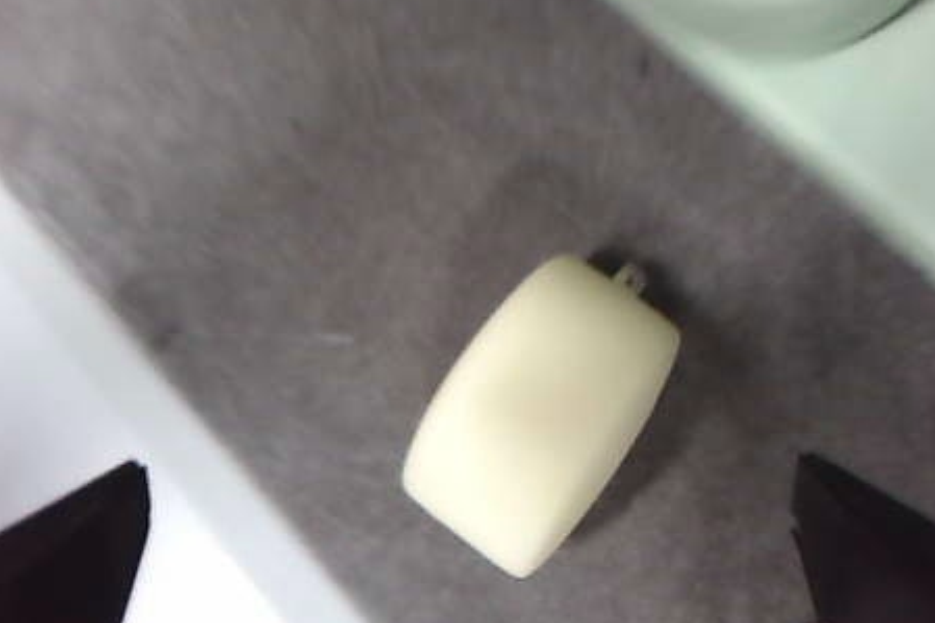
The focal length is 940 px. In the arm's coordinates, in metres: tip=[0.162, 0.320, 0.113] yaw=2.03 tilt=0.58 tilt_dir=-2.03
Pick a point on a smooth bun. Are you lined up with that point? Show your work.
Smooth bun: at (544, 415)
Spot straight below the gripper: (579, 446)
Offset right in the image ≈ -0.007 m
Offset up in the image ≈ 0.006 m
Image right, in the arm's axes = (cos(yaw), sin(yaw)) = (cos(2.03), sin(2.03)) = (-0.443, 0.896)
Image up, in the arm's axes = (-sin(yaw), cos(yaw)) = (-0.896, -0.443)
Move = offset right × image right + offset up × image up = -0.007 × (-0.443, 0.896) + 0.006 × (-0.896, -0.443) = (-0.002, -0.009) m
Goal = tip + move = (0.162, 0.320) + (-0.002, -0.009) = (0.160, 0.311) m
Distance to move = √((-0.002)² + (-0.009)²) = 0.009 m
Lined up (within 0.02 m)? 0.009 < 0.02, so yes
